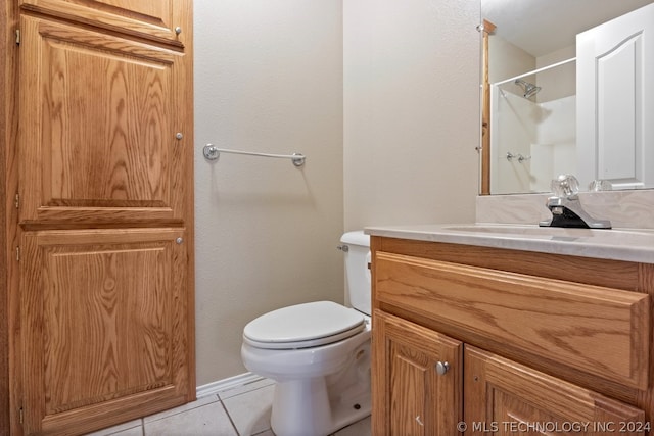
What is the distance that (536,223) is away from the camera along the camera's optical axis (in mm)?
1013

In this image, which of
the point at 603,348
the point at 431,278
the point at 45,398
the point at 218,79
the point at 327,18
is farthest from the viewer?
the point at 327,18

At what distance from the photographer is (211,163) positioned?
1.44 metres

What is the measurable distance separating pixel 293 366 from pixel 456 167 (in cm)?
94

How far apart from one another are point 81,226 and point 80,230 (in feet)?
0.05

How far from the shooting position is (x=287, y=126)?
1650 millimetres

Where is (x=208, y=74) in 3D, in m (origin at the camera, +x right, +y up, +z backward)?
(-0.53, 0.65, -1.43)

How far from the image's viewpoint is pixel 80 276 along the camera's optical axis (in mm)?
1174

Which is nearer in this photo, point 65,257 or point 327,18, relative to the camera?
point 65,257

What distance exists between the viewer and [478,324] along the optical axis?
0.62 metres

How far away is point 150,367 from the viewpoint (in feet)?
4.26

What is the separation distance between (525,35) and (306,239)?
4.09 ft

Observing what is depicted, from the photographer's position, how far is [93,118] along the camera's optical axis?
3.90ft

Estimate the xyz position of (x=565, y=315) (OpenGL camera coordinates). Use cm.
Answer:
(37, -15, -49)

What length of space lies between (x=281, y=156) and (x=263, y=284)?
2.12ft

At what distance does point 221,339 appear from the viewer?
1480 mm

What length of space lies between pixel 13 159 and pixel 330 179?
129 cm

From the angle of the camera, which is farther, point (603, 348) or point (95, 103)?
point (95, 103)

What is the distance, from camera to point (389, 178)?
1540 millimetres

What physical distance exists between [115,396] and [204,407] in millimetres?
341

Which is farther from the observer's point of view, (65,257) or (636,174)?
(65,257)

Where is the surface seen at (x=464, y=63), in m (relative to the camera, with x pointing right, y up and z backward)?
(0.52, 0.59, -1.22)

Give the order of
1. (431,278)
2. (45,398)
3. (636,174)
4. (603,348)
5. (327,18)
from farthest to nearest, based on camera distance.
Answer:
(327,18)
(45,398)
(636,174)
(431,278)
(603,348)
